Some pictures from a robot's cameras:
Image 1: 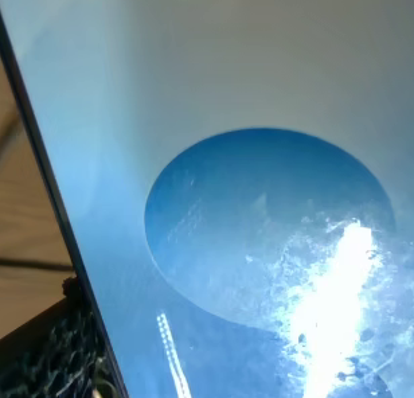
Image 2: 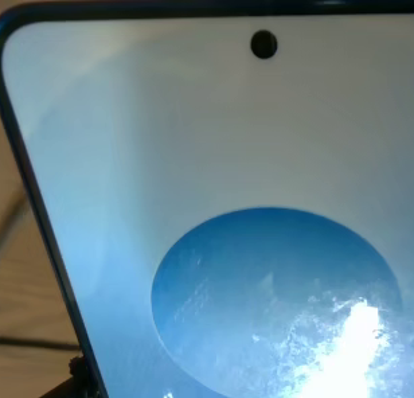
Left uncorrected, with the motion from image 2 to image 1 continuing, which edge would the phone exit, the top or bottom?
Top
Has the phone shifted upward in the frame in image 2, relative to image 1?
No
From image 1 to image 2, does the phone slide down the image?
Yes
